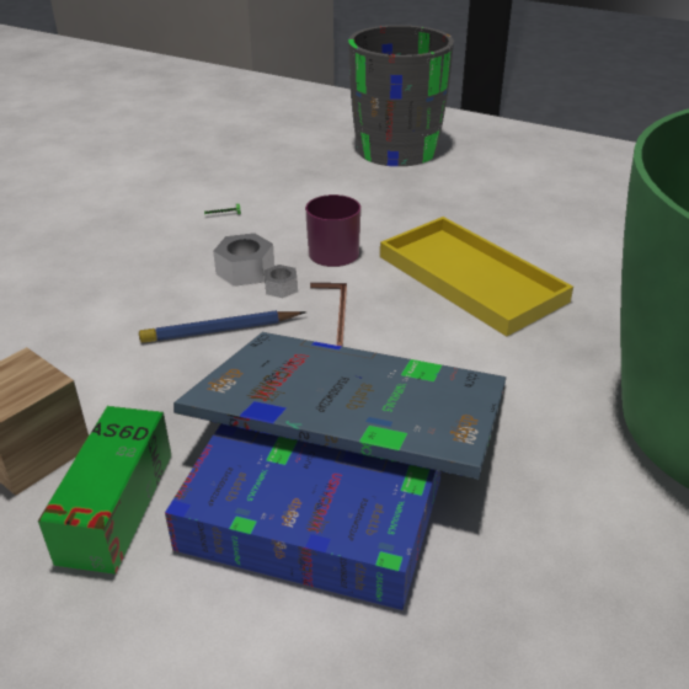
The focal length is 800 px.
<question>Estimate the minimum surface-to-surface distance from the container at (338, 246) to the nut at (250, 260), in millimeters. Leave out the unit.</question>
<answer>23</answer>
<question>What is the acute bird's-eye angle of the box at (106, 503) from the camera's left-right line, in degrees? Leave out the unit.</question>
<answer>81</answer>
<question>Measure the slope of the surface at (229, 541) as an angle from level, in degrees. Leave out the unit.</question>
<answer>90</answer>
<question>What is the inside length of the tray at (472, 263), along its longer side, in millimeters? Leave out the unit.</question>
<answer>104</answer>
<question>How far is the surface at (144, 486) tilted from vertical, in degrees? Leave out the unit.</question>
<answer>0</answer>
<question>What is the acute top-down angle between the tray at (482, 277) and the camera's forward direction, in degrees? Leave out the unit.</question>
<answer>38</answer>
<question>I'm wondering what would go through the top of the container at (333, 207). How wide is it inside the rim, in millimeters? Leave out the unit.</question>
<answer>32</answer>
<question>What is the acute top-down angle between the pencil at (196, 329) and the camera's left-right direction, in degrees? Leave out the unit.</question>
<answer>14</answer>
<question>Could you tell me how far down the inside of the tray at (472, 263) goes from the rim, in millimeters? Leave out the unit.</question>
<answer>9</answer>
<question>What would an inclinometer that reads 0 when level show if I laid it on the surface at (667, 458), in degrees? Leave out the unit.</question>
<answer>77</answer>
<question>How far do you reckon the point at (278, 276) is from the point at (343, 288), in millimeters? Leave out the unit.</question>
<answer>41</answer>
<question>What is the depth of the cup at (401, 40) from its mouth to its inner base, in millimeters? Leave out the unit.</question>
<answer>81</answer>
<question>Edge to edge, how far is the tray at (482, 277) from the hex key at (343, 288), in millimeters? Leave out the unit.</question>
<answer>38</answer>
